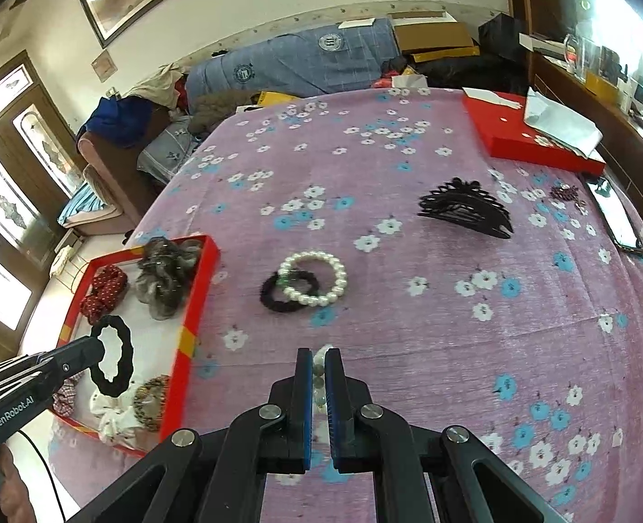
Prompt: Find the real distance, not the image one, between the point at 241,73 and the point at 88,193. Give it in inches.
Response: 72.0 inches

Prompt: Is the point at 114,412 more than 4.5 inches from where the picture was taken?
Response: Yes

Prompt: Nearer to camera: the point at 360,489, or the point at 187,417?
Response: The point at 360,489

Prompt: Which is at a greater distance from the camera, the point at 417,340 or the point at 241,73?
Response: The point at 241,73

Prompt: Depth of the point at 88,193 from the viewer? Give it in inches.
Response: 74.6 inches

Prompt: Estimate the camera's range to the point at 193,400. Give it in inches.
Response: 8.9 inches

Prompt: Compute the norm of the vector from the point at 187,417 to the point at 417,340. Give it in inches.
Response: 8.9 inches

